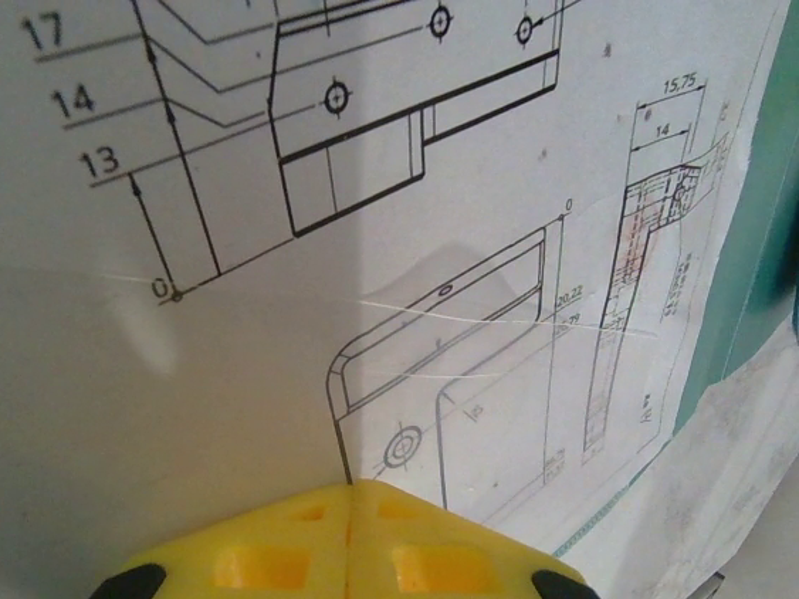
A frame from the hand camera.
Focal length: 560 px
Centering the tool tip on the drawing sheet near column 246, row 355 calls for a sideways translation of 13 millimeters to the left.
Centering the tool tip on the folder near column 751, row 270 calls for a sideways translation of 132 millimeters to the right.
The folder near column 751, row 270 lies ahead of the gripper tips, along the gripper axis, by 103 millimeters.
